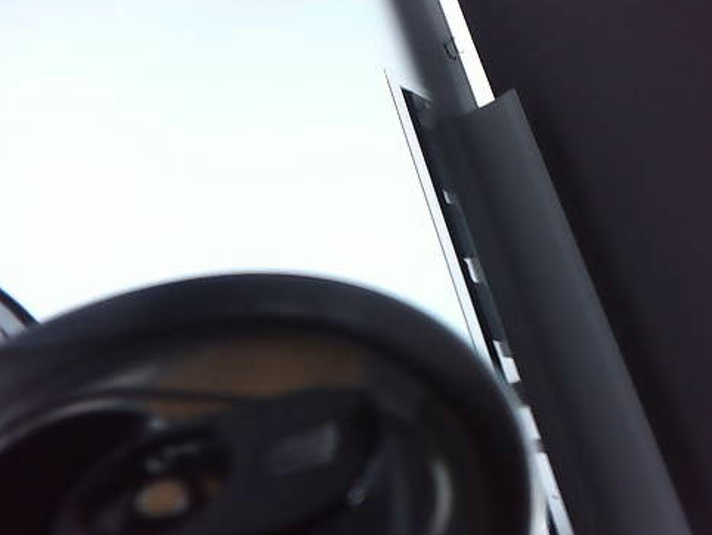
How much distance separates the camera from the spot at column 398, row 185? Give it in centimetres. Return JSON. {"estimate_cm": 45.8}
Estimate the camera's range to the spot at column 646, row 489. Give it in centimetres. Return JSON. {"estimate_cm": 46.2}
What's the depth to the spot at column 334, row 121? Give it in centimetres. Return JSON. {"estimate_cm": 42.7}
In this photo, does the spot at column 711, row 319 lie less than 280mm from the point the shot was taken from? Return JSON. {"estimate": false}
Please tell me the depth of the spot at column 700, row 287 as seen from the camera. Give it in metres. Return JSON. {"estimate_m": 0.475}
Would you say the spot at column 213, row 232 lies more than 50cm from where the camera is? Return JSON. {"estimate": false}
